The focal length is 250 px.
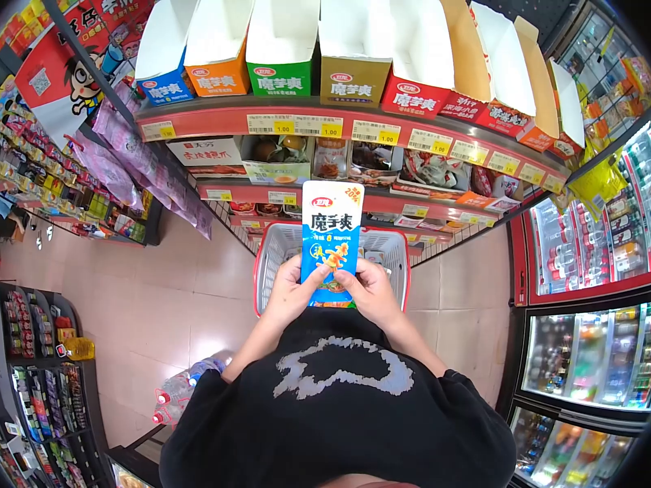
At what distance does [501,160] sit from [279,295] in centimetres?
37.5

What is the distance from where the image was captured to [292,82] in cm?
23.7

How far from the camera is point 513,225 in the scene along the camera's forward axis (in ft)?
5.006

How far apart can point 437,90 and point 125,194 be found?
441mm

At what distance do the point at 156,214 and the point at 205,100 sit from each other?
4.748 feet

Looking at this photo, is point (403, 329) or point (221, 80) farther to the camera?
point (403, 329)

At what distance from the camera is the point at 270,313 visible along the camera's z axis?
1.008ft

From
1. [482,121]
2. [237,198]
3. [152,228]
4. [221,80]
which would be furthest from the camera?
[152,228]

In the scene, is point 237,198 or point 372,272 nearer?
point 372,272

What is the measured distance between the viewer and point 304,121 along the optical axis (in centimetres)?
28.3

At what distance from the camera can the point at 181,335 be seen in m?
1.292

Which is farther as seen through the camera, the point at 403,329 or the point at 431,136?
the point at 403,329

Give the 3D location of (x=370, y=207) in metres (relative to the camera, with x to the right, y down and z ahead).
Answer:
(0.137, -0.109, 0.739)

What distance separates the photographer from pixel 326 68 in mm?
210

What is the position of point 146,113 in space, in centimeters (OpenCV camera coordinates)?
(-26.4, -19.6, 26.3)

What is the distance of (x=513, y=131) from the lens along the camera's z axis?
0.272 m

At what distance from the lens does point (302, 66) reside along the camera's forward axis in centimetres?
21.6

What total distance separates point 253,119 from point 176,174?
0.275 metres

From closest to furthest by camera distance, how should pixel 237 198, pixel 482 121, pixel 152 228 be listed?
pixel 482 121 → pixel 237 198 → pixel 152 228

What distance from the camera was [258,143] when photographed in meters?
0.472

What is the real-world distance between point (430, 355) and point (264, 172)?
16.82 inches

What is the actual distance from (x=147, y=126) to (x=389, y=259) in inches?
30.99

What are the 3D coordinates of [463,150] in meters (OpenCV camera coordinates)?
(0.195, -0.129, 0.294)
